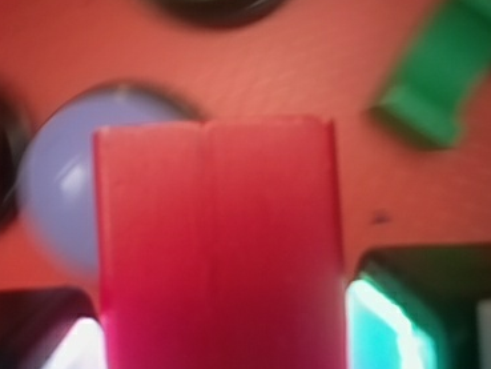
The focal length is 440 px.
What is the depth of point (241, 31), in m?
0.194
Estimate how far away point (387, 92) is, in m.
0.161
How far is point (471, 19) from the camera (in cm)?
15.7
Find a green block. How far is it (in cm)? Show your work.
Pixel: (470, 32)
Edges: (415, 38), (481, 77)
Size in pixels = √((481 − 415)² + (77 − 38)²) = 77 px
Actual size ≈ 3.0 cm
Depth = focal length × actual size ÷ size in pixels = 440 × 3.0 ÷ 77 = 17.1 cm
